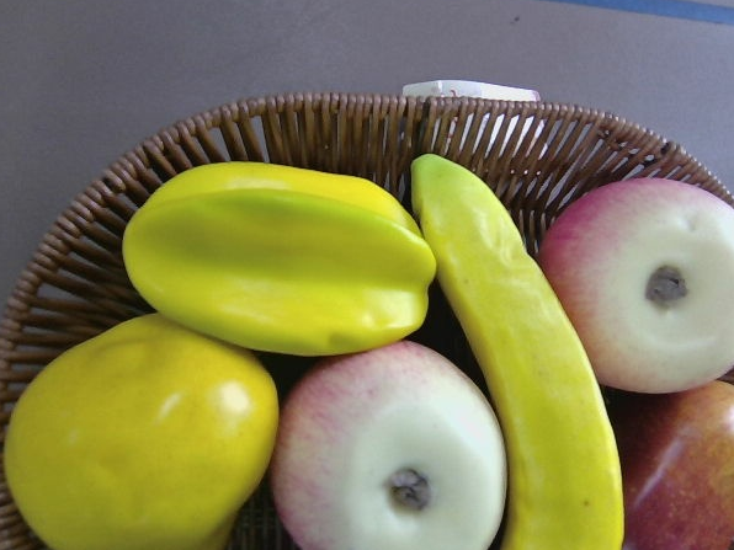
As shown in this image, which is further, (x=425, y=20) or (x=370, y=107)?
(x=425, y=20)

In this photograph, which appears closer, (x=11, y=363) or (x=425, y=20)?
(x=11, y=363)

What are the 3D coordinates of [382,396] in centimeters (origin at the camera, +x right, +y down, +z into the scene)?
(0.5, 3.6, 17.0)

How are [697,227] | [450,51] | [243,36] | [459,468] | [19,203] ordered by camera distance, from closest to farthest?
[459,468] < [697,227] < [19,203] < [243,36] < [450,51]

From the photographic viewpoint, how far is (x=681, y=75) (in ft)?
0.969

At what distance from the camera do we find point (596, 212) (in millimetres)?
205

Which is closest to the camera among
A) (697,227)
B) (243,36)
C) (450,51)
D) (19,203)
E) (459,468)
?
(459,468)

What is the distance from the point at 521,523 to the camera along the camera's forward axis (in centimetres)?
17.6

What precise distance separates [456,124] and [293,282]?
0.096 metres

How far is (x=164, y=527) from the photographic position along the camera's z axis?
5.96 inches

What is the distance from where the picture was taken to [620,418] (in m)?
0.224

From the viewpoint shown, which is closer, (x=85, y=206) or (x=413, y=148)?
(x=85, y=206)

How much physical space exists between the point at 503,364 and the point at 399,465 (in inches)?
1.90

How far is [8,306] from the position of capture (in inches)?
7.06

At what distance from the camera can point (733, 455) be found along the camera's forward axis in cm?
20.8

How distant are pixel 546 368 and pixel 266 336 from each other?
0.089 m

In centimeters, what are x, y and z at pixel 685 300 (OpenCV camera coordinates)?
(10.6, 0.9, 19.0)

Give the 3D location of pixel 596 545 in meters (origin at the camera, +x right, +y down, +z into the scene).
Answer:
(0.069, 0.081, 0.171)

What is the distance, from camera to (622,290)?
7.55 inches

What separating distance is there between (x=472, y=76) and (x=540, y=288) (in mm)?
125

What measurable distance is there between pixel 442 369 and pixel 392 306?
26mm

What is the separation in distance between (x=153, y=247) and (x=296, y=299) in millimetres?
45

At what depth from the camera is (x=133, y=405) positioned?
0.153 meters
